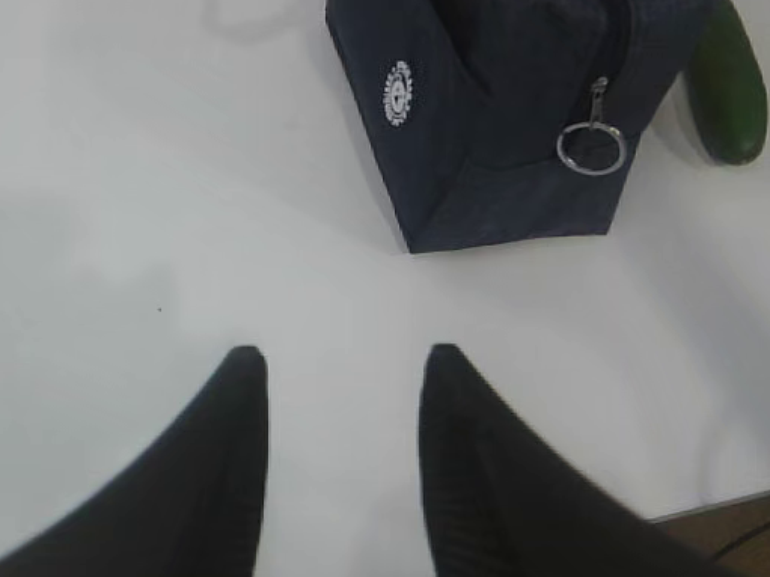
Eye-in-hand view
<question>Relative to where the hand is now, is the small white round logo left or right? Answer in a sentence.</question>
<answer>Compared with the jaws, the small white round logo is off to the right.</answer>
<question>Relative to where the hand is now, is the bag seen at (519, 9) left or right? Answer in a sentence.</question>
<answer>Compared with the jaws, the bag seen at (519, 9) is off to the right.</answer>
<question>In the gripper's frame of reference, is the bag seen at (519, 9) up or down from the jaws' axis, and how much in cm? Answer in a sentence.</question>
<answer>From the hand camera's perspective, the bag seen at (519, 9) is offset from the gripper centerline by 4.0 centimetres up.</answer>
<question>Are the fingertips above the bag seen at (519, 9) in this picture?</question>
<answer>No.</answer>
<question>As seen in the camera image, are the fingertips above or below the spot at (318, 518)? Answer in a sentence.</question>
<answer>The fingertips appear above the spot at (318, 518) in the camera image.</answer>
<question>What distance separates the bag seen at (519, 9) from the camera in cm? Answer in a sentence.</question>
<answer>As far as I can tell, the bag seen at (519, 9) is 28.5 centimetres from the camera.</answer>
